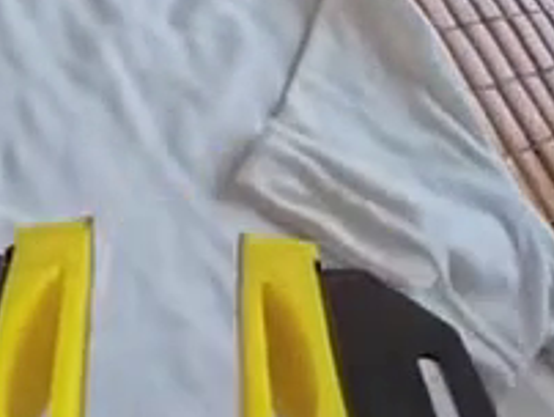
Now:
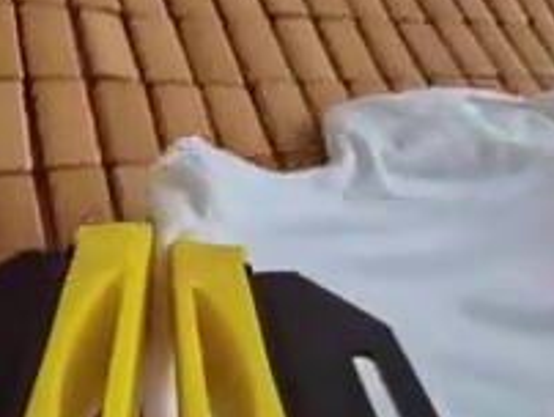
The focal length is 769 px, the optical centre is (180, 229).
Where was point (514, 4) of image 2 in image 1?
out of view
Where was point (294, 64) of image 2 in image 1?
out of view
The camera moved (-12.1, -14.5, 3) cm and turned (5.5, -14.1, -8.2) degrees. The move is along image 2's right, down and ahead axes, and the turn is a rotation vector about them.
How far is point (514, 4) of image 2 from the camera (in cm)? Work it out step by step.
Match in image 1: out of view, so can't triangulate
Depth ≈ 47.1 cm
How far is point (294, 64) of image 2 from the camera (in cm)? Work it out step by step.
Match in image 1: out of view, so can't triangulate
Depth ≈ 38.9 cm
